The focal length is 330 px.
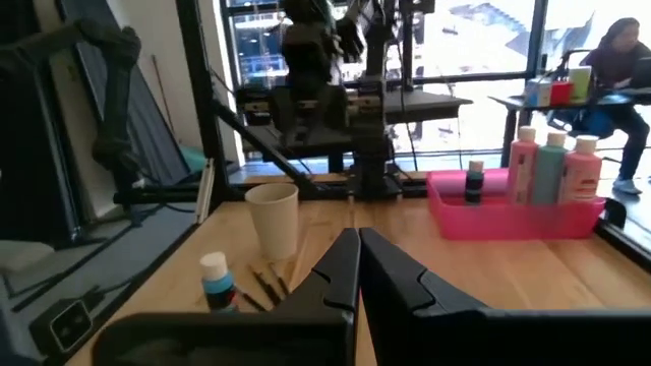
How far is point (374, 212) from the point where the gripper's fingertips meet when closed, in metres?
0.57

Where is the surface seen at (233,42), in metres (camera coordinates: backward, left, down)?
(-3.443, 1.028, -1.473)

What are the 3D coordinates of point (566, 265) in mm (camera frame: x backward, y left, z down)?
(-471, -335, 118)

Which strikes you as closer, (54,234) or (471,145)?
(54,234)

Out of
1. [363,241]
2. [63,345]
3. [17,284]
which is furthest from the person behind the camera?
[17,284]

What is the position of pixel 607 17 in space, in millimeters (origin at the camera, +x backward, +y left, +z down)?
(-3010, -2518, -1513)

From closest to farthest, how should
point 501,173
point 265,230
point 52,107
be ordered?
point 265,230 < point 501,173 < point 52,107

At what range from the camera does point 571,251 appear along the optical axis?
50.1 centimetres

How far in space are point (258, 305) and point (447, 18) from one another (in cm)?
347.8

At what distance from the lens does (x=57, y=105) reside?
2.30 m

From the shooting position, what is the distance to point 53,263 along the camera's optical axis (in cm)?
211.2

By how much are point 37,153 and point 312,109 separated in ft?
8.68

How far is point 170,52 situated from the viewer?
3246mm

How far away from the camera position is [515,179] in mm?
604

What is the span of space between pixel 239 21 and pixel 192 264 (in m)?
3.43

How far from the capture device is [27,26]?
6.216ft

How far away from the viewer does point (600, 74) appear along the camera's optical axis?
223.7 cm

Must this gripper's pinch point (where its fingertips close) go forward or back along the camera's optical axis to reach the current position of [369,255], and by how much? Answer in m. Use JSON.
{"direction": "back", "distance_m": 0.025}

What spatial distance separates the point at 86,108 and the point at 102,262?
1.26 metres

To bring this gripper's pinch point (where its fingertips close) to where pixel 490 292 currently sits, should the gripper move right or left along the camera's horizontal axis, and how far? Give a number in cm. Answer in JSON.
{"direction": "right", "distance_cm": 19.7}

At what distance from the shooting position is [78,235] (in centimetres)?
241.8

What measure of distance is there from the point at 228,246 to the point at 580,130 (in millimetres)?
2804

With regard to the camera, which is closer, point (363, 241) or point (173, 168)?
point (363, 241)

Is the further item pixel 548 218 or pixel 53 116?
pixel 53 116

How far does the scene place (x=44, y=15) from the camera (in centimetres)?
207.3

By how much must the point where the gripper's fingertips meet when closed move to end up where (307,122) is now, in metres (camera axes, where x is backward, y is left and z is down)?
(-0.271, 0.038, -0.088)

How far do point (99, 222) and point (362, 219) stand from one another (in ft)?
9.18
